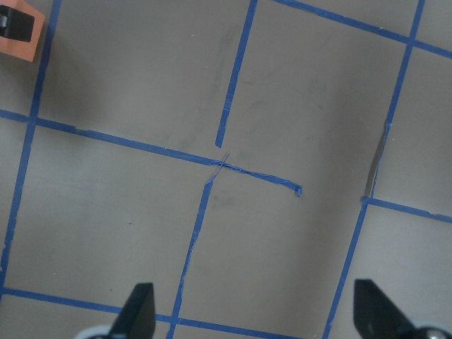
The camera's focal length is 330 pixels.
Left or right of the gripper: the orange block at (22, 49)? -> left
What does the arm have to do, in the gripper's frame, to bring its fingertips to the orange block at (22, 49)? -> 25.2 centimetres left; 17.2 centimetres up; 24.1 centimetres forward
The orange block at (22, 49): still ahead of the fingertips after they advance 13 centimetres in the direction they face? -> yes
